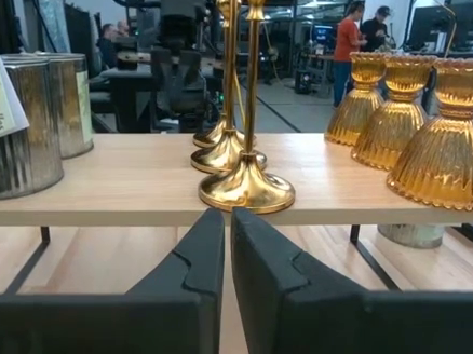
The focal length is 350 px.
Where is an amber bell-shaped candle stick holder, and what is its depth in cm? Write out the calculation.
Location: (443, 175)
Edge pixels: (444, 206), (452, 60)
Span in the image = √((452 − 444)² + (206 − 60)²) = 146 px
True span ≈ 9.6 cm
Distance = focal length × true span / span in the image = 350 × 9.6 / 146 = 23.0 cm
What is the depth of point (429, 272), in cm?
39.7
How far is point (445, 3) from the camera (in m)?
3.97
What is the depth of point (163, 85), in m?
0.49
